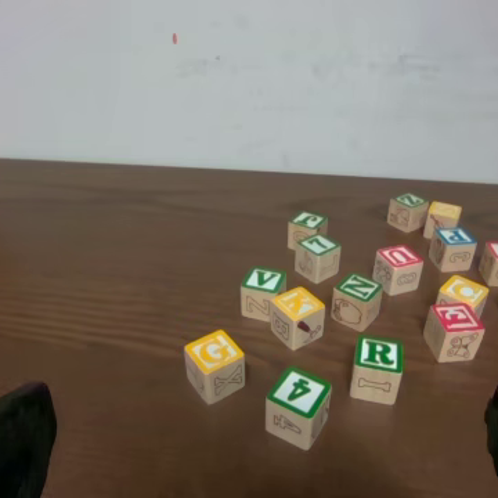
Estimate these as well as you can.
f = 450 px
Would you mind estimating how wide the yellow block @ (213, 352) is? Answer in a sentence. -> The estimated width of the yellow block @ (213, 352) is 2.8 centimeters.
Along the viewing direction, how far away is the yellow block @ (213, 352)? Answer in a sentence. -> Seen from the camera, the yellow block @ (213, 352) lies at a depth of 29.2 centimeters.
